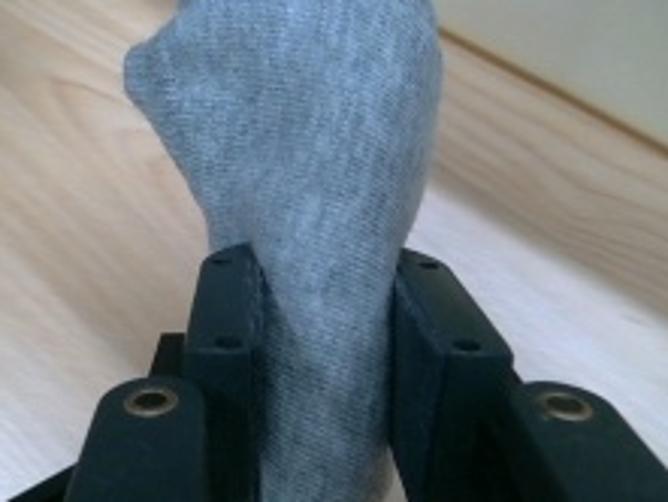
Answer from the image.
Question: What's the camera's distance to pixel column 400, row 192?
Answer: Pixel column 400, row 192 sits about 9.1 centimetres away.

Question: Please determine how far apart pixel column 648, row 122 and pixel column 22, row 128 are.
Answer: About 17.1 centimetres apart.

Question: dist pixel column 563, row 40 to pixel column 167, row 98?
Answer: roughly 11.5 centimetres

